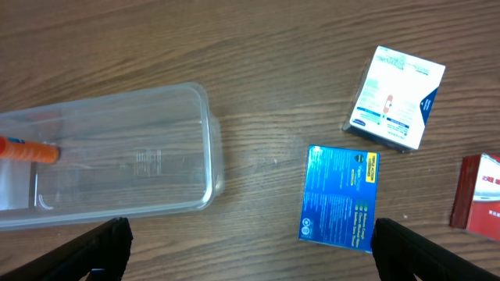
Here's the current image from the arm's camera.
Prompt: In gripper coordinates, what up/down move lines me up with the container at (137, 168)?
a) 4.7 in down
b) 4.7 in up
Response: a) 4.7 in down

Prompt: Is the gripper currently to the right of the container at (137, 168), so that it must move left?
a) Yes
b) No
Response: a) Yes

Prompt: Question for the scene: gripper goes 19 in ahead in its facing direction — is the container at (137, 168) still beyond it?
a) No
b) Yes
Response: a) No

